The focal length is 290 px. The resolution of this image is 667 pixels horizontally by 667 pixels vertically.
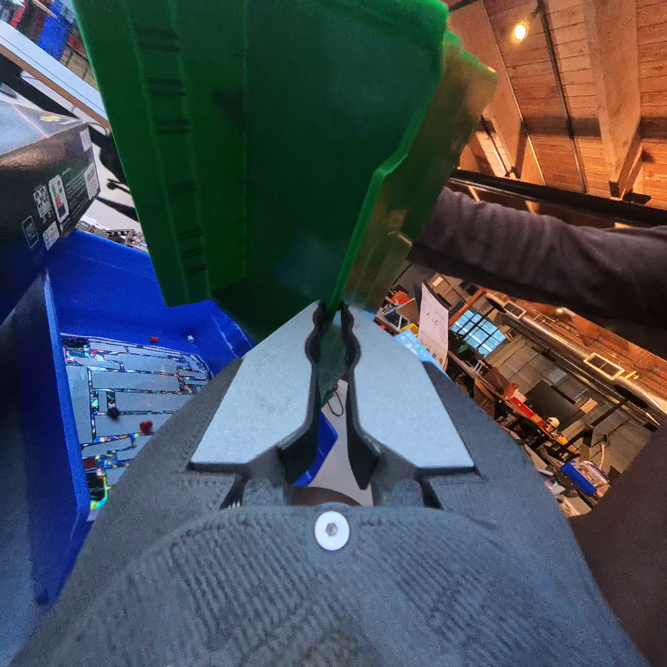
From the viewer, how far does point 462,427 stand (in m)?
0.073

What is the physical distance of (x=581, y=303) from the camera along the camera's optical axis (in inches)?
13.73

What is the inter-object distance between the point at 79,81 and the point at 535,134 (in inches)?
176.33

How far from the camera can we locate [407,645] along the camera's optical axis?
3.9 centimetres

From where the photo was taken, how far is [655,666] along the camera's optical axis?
182 millimetres

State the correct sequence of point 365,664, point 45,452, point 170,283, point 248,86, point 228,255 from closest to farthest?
point 365,664 < point 45,452 < point 248,86 < point 170,283 < point 228,255

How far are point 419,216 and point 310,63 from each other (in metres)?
0.115

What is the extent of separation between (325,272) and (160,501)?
181 mm

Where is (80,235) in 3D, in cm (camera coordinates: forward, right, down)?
(28.3, -24.9, -9.7)

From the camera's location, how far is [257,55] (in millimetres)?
176

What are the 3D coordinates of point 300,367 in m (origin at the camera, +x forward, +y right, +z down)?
(0.092, -0.010, 0.011)

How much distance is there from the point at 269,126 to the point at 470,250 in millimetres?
273

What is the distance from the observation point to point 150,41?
0.495ft

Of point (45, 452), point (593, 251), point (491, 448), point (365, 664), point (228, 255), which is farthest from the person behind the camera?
point (593, 251)

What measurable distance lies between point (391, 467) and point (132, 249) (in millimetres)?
369

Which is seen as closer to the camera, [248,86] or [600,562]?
[248,86]

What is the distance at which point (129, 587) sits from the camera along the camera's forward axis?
0.044 meters

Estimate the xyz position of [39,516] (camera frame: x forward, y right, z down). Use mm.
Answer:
(163, -166, 104)

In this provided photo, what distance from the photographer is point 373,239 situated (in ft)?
0.392

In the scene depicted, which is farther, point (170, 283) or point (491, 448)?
point (170, 283)

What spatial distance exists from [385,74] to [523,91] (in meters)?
4.439

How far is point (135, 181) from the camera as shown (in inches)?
7.25

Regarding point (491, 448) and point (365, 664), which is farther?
point (491, 448)
